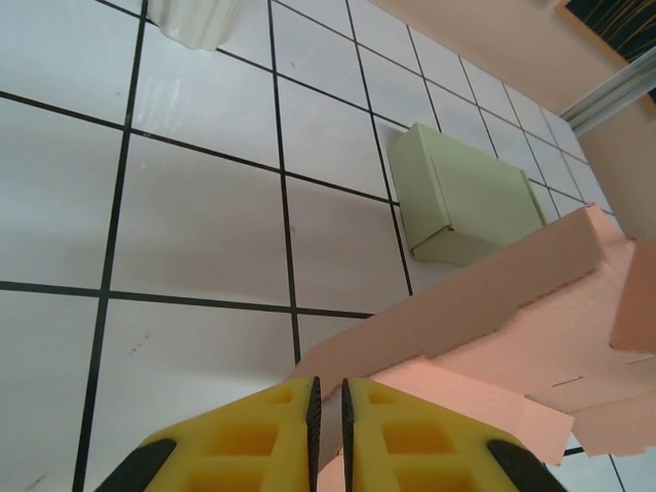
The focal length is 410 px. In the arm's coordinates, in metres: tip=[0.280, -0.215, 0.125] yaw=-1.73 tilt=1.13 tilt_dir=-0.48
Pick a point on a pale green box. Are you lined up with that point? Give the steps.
Pale green box: at (467, 202)
Spot straight below the gripper: (181, 446)
Error right in the picture ≈ 0.176 m
Error up in the picture ≈ 0.182 m
Picture right, in the arm's axes = (cos(yaw), sin(yaw)) = (cos(-1.73), sin(-1.73)) = (-0.159, -0.987)
Picture up, in the arm's axes = (-sin(yaw), cos(yaw)) = (0.987, -0.159)
Move = error right × picture right + error up × picture up = 0.176 × (-0.159, -0.987) + 0.182 × (0.987, -0.159) = (0.152, -0.203) m
Goal = tip + move = (0.280, -0.215) + (0.152, -0.203) = (0.432, -0.418) m
Distance to move = √(0.152² + (-0.203)²) = 0.254 m
Lined up (within 0.02 m)? 0.254 ≥ 0.02, so no
